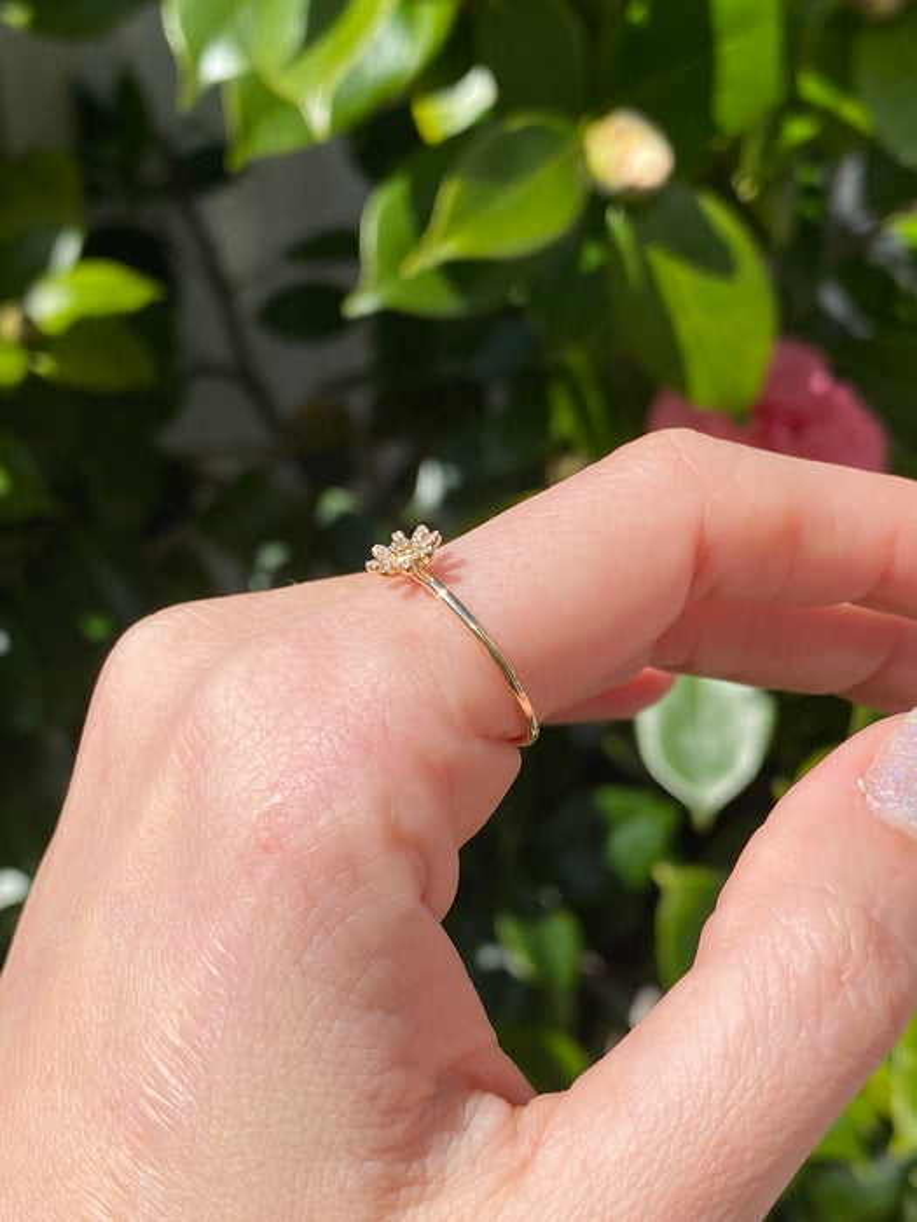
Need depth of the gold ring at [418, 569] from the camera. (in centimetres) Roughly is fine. Approximately 16 cm.
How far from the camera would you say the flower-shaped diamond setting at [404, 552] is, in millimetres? Around 156 mm.
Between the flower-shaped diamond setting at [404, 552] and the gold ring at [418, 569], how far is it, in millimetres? About 2 mm apart.
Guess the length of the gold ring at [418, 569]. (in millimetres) 19 mm end to end.
